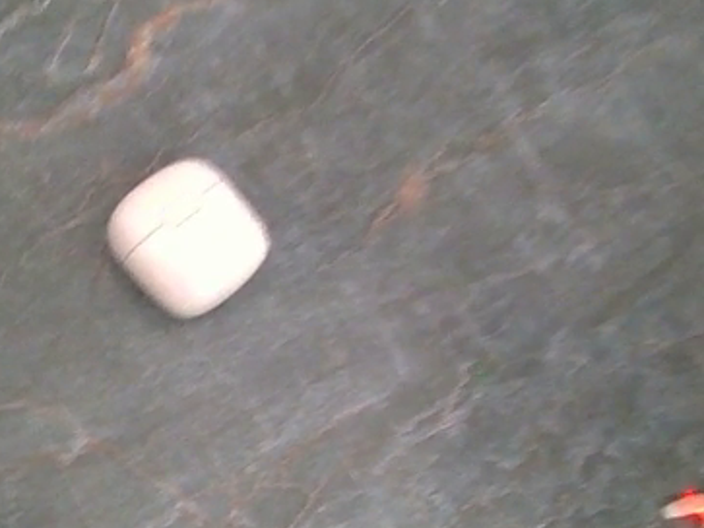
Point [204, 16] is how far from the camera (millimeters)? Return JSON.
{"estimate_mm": 292}
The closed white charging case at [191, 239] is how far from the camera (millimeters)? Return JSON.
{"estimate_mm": 238}
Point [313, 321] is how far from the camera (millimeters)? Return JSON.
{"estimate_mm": 269}
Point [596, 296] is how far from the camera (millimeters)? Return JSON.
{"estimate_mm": 326}
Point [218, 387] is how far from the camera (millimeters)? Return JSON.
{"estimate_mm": 248}
